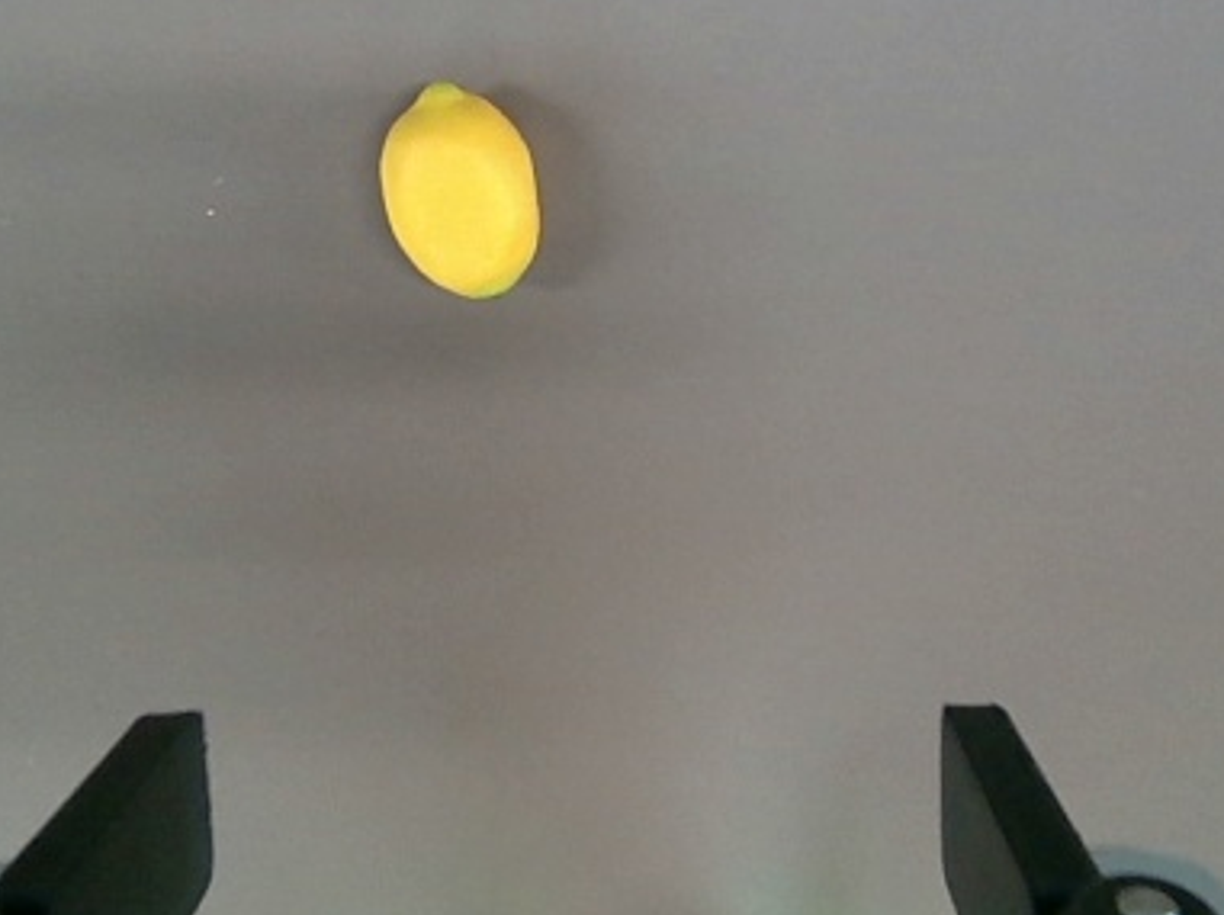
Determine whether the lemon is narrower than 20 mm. no
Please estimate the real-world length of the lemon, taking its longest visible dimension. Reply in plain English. The true length of the lemon, not its pixel size, is 89 mm.
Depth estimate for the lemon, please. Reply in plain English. The camera sees the lemon at a depth of 495 mm.
